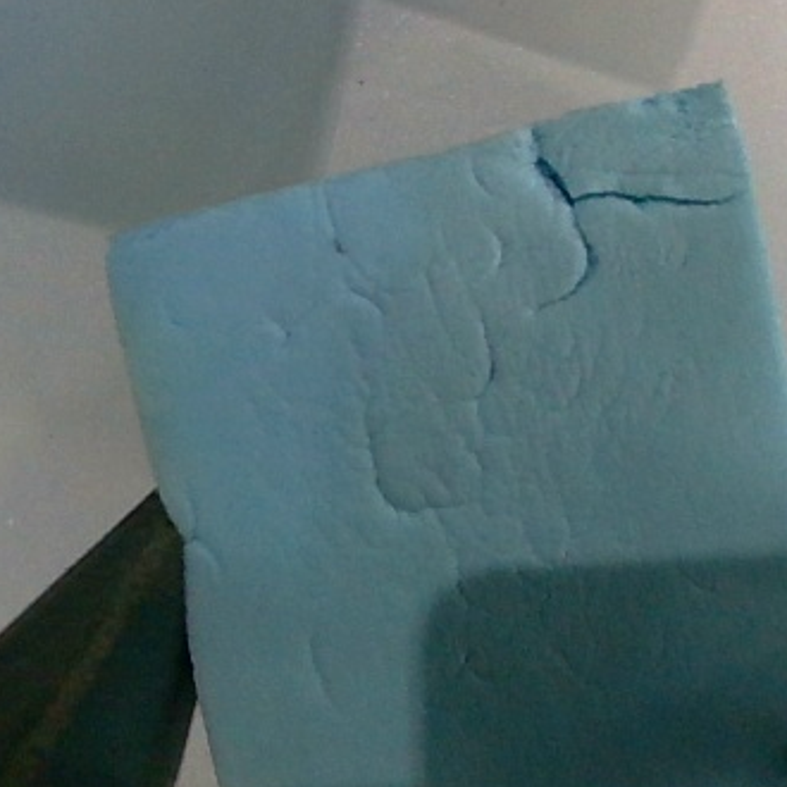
**Question:** pointing at the creased sky-blue foam cube seen at (480, 425): required horizontal and vertical move
Measure in inches.
**Answer:** Left by 0.1 in, up by 0.6 in.

